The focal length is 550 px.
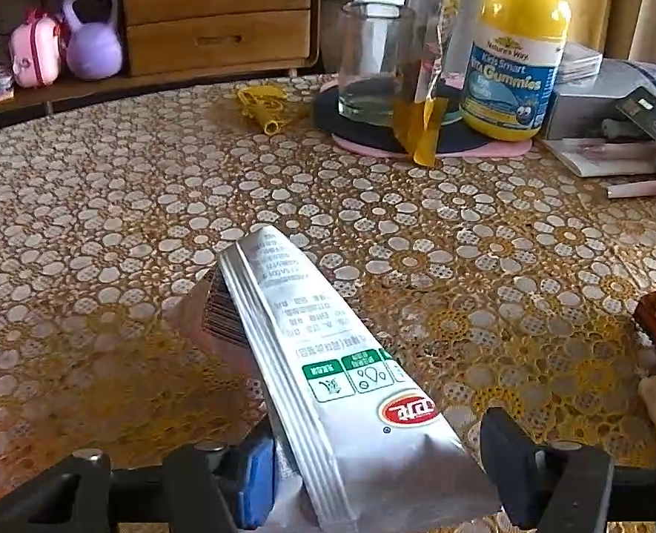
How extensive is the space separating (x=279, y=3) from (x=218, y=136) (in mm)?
1111

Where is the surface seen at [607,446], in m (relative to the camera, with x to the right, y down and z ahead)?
(0.100, 0.065, 0.176)

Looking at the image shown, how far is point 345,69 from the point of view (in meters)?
0.364

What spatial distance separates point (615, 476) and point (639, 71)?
1.355 ft

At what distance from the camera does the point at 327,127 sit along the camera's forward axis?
36.9cm

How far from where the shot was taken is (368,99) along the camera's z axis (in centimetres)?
36.6

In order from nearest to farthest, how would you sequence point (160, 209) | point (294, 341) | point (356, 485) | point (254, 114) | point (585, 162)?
point (356, 485) → point (294, 341) → point (160, 209) → point (585, 162) → point (254, 114)

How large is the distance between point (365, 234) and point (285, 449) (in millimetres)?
175

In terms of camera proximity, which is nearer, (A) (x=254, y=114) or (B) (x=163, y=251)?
(B) (x=163, y=251)

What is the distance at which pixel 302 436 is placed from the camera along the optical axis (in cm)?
11.5

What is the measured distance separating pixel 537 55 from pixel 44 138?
351 millimetres

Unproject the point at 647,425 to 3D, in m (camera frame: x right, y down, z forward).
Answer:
(0.122, 0.061, 0.182)

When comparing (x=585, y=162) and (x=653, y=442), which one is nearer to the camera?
(x=653, y=442)

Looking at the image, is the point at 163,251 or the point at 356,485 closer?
the point at 356,485

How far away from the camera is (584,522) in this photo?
0.221ft

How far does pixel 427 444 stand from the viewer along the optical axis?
0.116 metres

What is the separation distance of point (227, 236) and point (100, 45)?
4.183 feet

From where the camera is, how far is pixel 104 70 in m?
1.329

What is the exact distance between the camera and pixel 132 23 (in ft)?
4.139

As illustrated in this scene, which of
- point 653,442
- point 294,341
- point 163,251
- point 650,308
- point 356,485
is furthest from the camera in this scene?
point 163,251

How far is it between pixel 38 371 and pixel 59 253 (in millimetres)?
80

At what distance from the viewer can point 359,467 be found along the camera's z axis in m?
0.112

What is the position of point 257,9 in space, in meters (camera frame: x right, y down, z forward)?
(-0.191, -0.653, 1.306)
